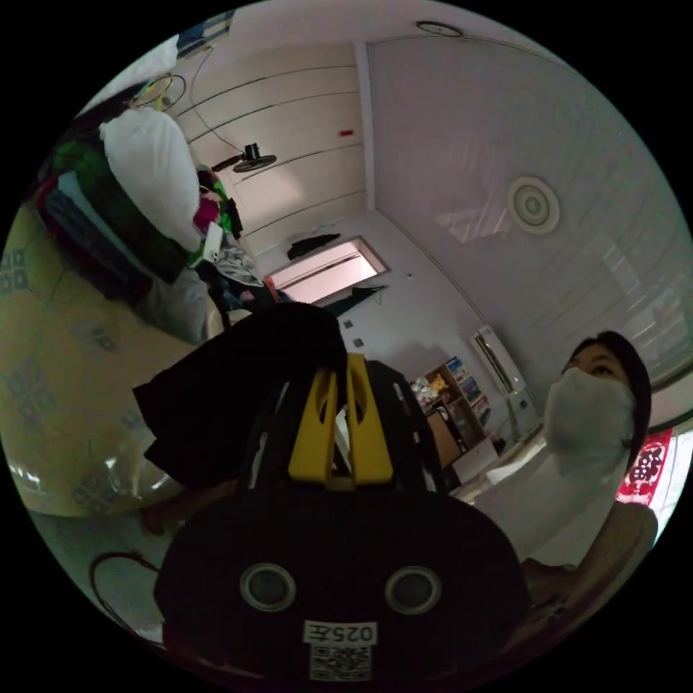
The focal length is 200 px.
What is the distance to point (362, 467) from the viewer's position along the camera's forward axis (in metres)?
0.061

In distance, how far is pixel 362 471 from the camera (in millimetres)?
60

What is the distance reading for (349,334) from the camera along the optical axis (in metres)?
2.704

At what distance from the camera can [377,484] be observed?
0.057m
